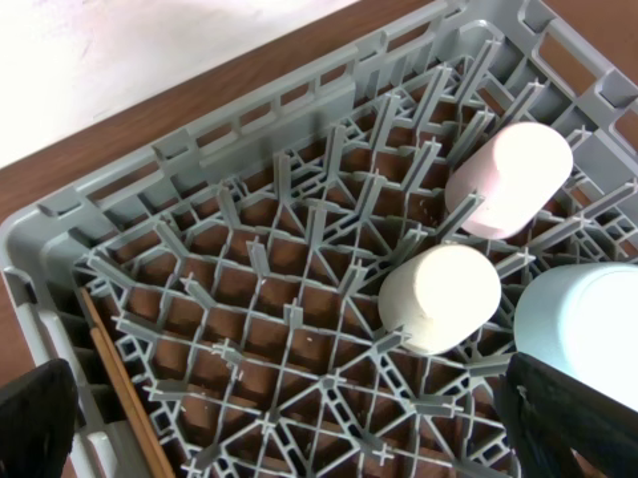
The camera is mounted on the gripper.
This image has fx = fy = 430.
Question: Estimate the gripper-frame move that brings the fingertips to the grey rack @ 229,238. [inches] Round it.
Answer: 2 inches left / 4 inches down / 11 inches forward

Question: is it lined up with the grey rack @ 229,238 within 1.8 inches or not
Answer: no

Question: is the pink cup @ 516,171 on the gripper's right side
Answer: yes

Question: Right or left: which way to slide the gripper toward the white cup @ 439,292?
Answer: right

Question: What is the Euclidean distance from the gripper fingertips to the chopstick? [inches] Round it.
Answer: approx. 11 inches

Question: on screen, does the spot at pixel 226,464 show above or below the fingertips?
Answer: below

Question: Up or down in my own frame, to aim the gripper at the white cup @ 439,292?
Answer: down

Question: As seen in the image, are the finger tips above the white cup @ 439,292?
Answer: no

